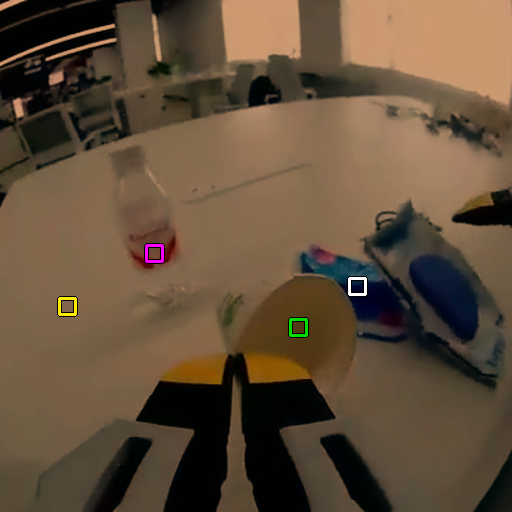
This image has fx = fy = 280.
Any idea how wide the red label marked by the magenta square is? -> 1.7 inches
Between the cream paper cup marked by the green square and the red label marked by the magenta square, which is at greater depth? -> The red label
